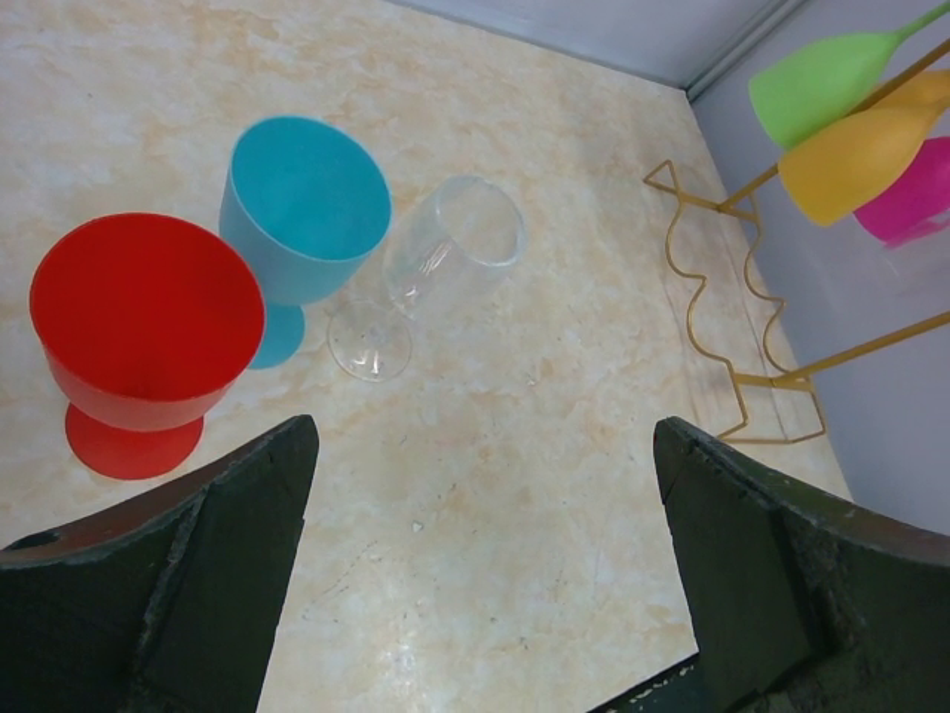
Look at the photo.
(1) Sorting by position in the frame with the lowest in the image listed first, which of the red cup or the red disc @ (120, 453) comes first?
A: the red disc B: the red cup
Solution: A: the red disc
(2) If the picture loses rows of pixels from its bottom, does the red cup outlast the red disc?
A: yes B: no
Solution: A: yes
